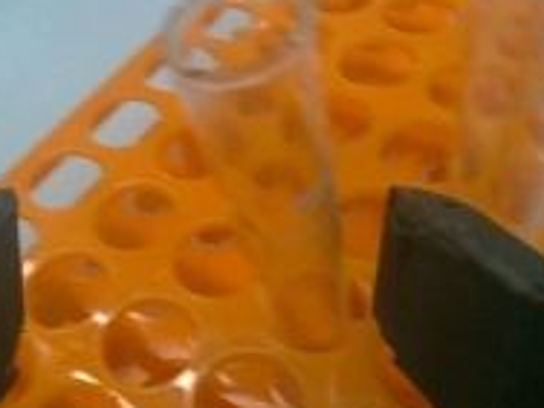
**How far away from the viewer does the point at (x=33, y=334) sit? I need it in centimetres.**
about 11.7 centimetres

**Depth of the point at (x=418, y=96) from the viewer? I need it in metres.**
about 0.153 metres

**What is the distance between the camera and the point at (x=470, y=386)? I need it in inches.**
about 3.1 inches

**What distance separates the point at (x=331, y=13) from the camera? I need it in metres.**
about 0.182 metres

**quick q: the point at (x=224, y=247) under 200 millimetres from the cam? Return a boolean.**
true

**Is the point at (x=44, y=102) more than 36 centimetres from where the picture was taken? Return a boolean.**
false

